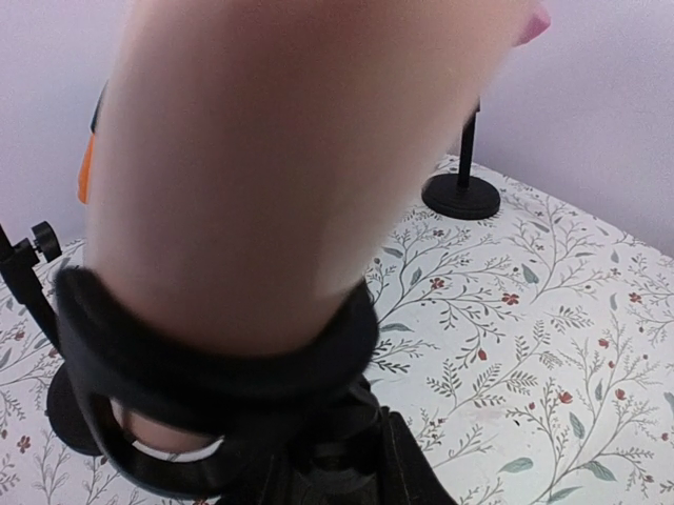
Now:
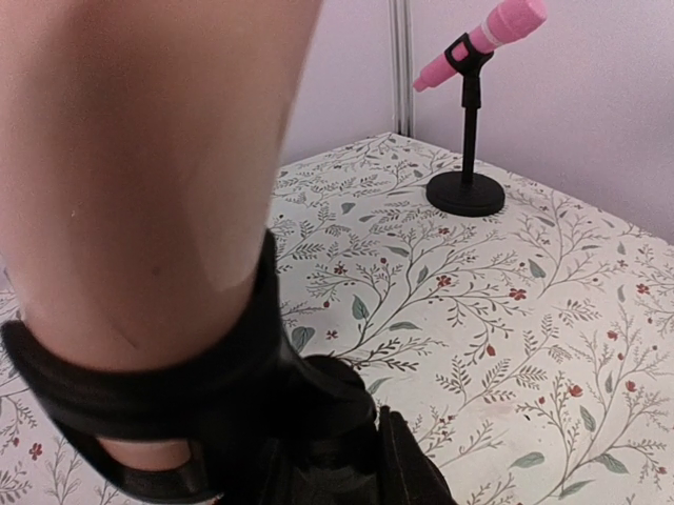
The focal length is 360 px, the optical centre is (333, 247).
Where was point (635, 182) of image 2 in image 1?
[631, 191]
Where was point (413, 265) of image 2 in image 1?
[406, 267]
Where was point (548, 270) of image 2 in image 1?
[541, 276]
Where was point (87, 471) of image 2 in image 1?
[76, 465]
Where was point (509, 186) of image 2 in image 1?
[504, 190]
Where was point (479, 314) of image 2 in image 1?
[471, 317]
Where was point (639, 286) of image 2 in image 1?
[632, 295]
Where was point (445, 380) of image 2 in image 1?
[436, 383]
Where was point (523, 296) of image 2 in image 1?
[516, 301]
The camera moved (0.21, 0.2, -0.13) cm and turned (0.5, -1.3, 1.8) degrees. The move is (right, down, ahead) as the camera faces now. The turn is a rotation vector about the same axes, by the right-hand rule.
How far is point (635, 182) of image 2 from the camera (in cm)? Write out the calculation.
Match in image 1: (631, 191)
Lens distortion: too large to triangulate
Depth by eye ~ 40.5 cm
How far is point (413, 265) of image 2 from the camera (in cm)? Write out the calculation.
Match in image 1: (406, 267)
Lens distortion: small
Without the rotation = (406, 267) rotated by (-0.5, 1.3, -1.8) degrees = (415, 268)
Shift in y = 268 - 265 = 3 px, too small to triangulate
Depth by eye ~ 36.4 cm
